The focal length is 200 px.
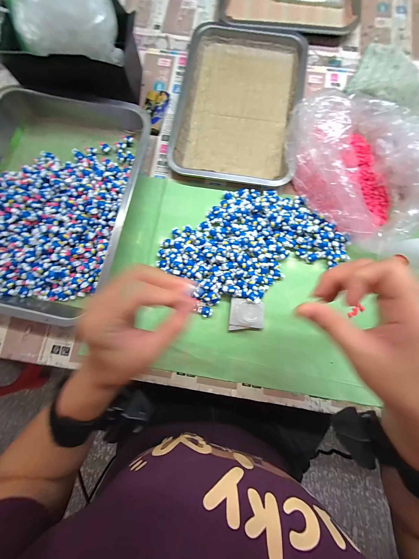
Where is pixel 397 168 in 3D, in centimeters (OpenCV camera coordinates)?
(25.3, -14.9, 26.3)

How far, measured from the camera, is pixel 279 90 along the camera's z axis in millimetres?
358

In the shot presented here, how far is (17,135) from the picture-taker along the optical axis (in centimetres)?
33.3

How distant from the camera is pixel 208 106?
0.35 meters

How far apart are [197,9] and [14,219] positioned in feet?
1.76

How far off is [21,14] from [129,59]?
0.13 meters

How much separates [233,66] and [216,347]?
1.669ft

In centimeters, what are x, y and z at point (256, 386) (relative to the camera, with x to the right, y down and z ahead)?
(6.6, 15.2, 27.9)

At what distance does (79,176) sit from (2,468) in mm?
374

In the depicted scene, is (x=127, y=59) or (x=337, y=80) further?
(x=337, y=80)

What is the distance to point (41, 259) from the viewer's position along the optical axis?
282 millimetres

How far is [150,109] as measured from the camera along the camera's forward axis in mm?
346

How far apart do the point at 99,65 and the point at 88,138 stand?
10.2 cm

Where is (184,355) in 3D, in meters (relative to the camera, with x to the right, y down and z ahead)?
(-0.036, 0.111, 0.286)

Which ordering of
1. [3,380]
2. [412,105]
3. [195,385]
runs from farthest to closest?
[3,380] > [412,105] > [195,385]

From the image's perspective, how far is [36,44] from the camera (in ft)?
0.85

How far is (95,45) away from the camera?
266 millimetres

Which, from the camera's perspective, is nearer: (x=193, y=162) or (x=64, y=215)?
(x=64, y=215)

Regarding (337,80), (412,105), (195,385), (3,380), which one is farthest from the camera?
(3,380)

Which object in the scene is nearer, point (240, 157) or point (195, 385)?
point (195, 385)

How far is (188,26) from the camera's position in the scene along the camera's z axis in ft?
1.27

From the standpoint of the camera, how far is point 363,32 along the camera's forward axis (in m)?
0.38

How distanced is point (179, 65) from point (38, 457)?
0.63 meters
